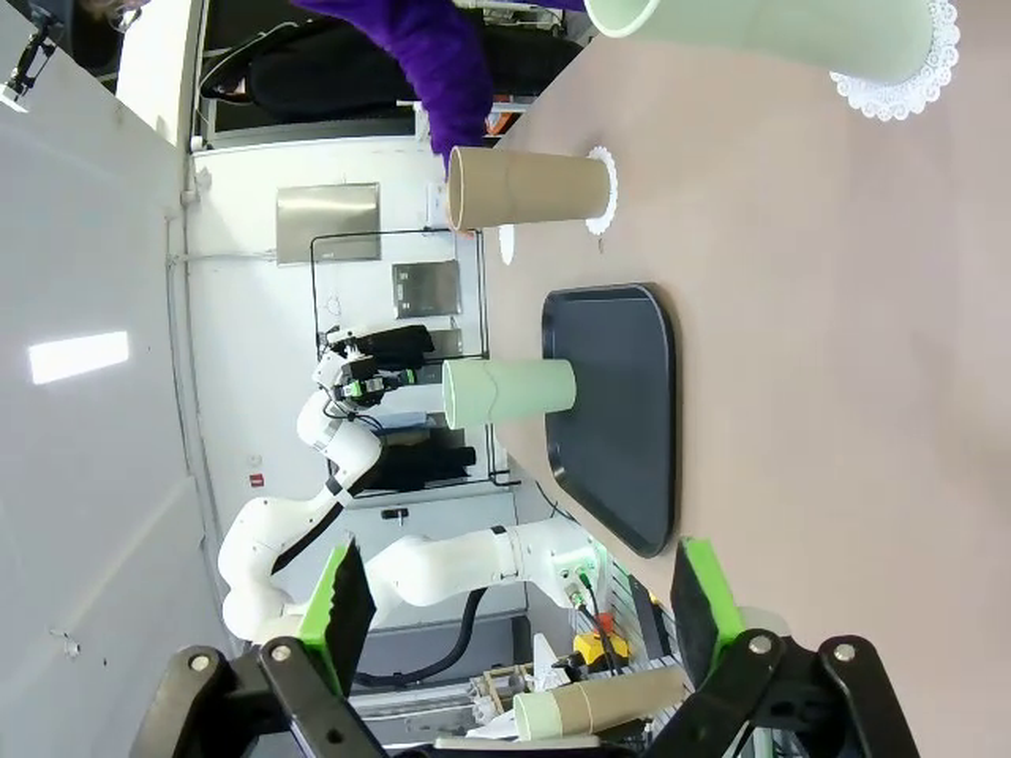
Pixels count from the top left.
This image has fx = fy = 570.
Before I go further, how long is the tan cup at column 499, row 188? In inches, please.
6.5 in.

